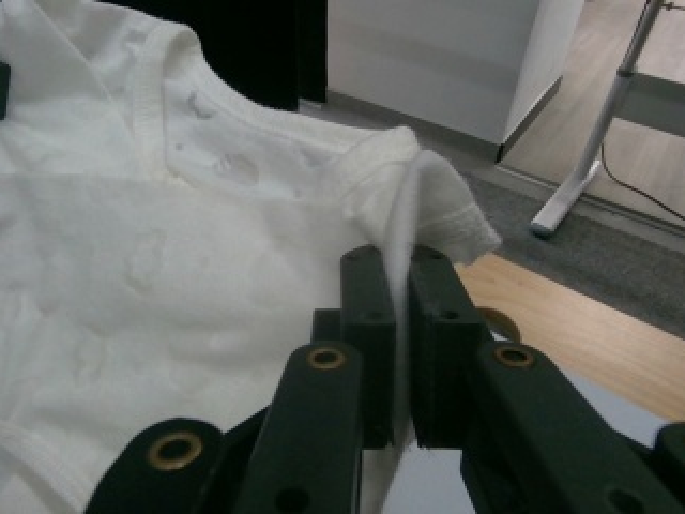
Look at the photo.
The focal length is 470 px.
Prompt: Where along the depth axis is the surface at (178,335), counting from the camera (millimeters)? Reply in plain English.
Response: 154 mm or so.

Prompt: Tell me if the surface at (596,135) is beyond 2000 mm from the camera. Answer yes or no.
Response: No

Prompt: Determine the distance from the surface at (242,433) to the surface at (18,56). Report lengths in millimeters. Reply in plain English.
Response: 181 mm

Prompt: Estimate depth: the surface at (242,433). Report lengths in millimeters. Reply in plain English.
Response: About 65 mm.

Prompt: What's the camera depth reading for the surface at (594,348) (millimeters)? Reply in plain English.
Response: Approximately 348 mm.

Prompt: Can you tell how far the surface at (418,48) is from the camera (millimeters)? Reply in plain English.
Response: About 1573 mm.

